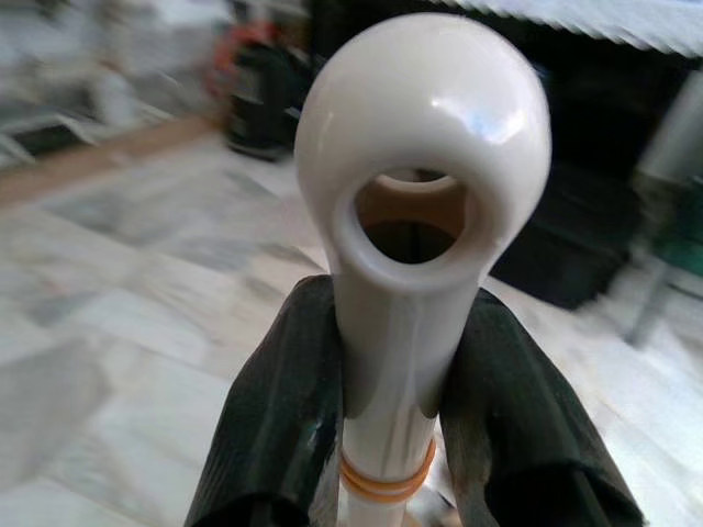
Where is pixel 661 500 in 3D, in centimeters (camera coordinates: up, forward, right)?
(-46.7, 87.6, 60.3)

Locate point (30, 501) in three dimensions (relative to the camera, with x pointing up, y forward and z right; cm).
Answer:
(-41.9, 78.3, -57.2)

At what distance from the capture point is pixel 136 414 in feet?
2.908

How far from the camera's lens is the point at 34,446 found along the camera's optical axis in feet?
2.733

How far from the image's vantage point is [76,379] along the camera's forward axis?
92.6 centimetres

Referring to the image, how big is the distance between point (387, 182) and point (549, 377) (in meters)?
0.038

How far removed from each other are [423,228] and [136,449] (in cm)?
95.7

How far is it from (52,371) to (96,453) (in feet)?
0.729

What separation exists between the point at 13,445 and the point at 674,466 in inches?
51.91

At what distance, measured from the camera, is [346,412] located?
0.281 feet

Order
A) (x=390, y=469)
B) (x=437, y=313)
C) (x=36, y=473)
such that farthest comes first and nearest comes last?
(x=36, y=473) → (x=390, y=469) → (x=437, y=313)

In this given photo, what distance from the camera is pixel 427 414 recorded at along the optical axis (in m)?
0.085

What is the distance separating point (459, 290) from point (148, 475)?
93.7 centimetres

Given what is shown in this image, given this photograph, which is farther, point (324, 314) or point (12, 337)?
point (12, 337)

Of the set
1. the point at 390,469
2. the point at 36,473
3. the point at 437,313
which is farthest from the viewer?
the point at 36,473

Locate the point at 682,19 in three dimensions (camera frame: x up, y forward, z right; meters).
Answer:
(0.627, 1.143, 0.839)

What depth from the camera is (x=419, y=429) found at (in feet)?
0.290

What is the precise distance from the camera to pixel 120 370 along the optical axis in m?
0.951

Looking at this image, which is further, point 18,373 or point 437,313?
point 18,373

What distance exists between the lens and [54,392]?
35.49 inches

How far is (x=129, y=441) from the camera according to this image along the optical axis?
33.50 inches

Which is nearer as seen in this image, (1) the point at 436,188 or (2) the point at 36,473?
(1) the point at 436,188
